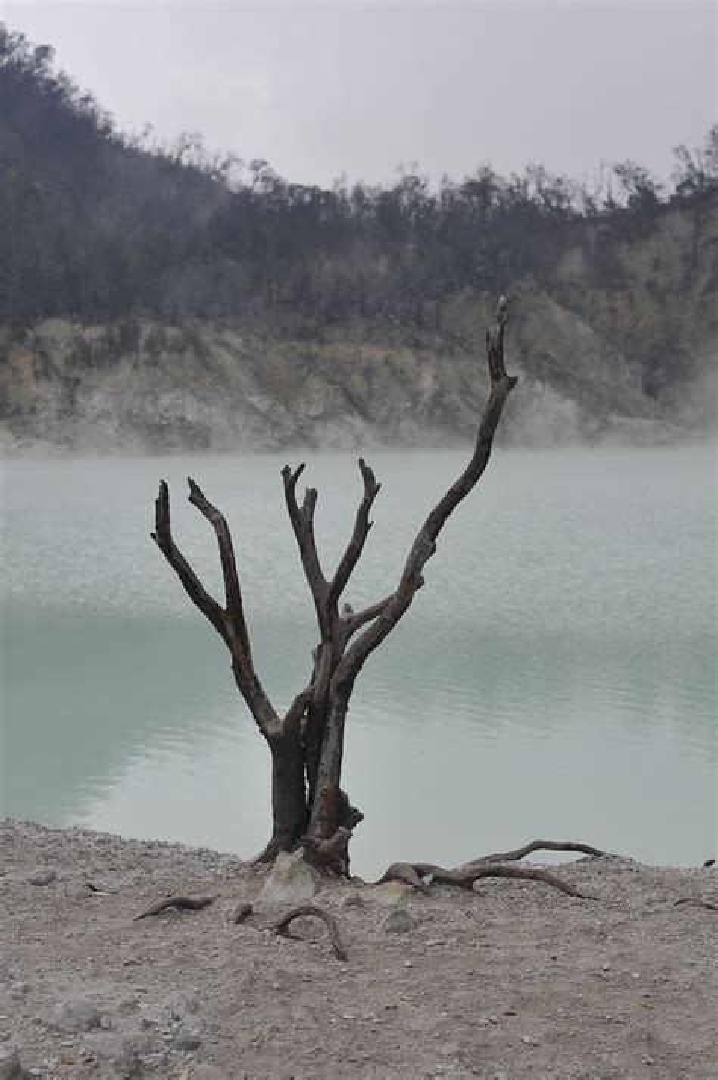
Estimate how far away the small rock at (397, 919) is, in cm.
378.3
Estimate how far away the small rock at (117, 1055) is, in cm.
285.9
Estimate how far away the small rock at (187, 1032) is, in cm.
301.4
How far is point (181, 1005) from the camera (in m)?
3.146
